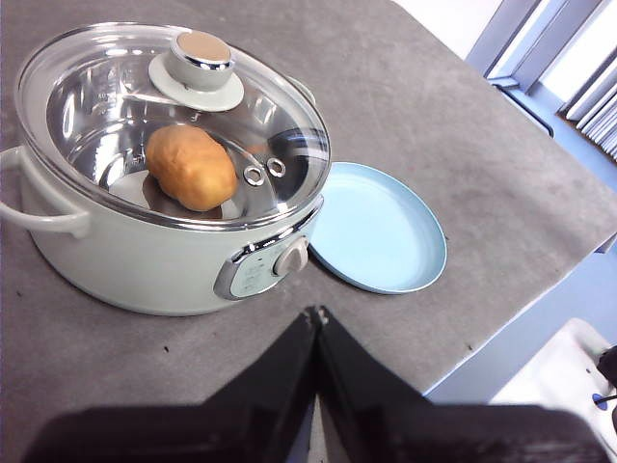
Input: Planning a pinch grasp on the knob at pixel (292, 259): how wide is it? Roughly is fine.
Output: 4 cm
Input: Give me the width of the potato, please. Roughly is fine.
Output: Just about 6 cm.
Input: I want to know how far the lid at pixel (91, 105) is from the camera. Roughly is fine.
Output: Estimated at 38 cm.
